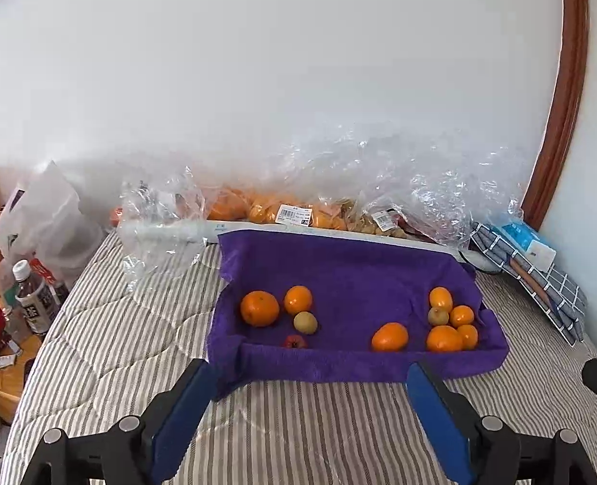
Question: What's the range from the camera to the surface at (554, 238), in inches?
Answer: around 22.2 in

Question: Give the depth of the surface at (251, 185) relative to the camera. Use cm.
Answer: around 53.6 cm

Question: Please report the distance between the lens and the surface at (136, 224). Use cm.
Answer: around 35.2 cm

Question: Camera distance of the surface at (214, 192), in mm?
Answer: around 488 mm

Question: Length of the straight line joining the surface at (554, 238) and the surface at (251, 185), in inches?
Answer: around 29.8 in

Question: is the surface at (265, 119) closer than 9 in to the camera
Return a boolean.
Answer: false

